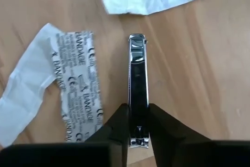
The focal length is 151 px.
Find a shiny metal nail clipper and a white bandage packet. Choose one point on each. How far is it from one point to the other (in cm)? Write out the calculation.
Shiny metal nail clipper: at (137, 69), depth ≈ 10.2 cm
White bandage packet: at (74, 88), depth ≈ 10.5 cm
Gap across the image ≈ 4.6 cm
Depth gap = 10.5 - 10.2 = 0.3 cm
Distance = √(gap across the image² + depth gap²) = √(4.6² + 0.3²) = 4.6 cm
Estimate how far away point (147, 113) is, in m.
0.099
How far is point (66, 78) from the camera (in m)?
0.104
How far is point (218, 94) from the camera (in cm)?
11.6
